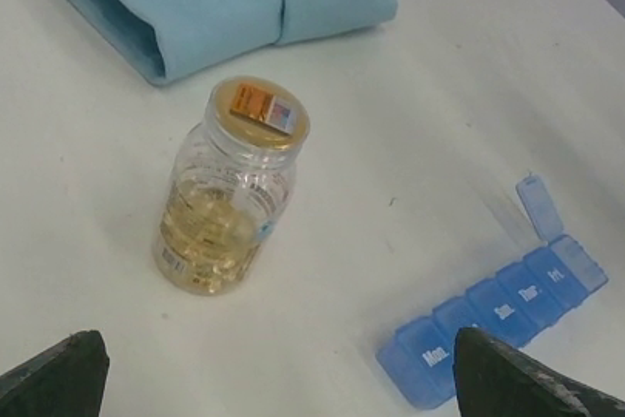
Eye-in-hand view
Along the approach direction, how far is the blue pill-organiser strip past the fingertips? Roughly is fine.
11 cm

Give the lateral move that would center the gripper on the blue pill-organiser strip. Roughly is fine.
right by 13 cm

